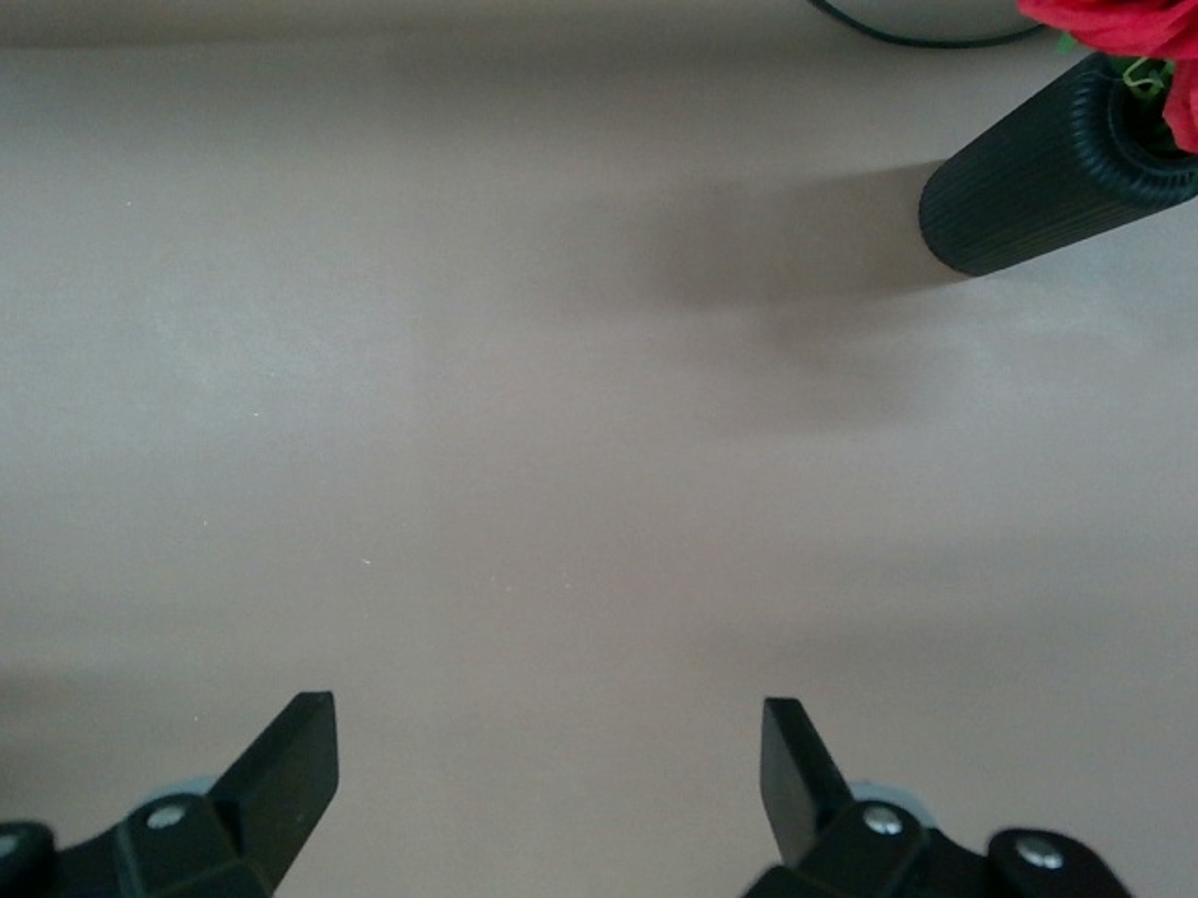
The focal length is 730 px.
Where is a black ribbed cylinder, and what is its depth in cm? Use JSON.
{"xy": [1058, 173], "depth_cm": 40.2}
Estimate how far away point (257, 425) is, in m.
0.565
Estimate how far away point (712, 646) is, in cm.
57.8
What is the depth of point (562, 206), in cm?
55.8
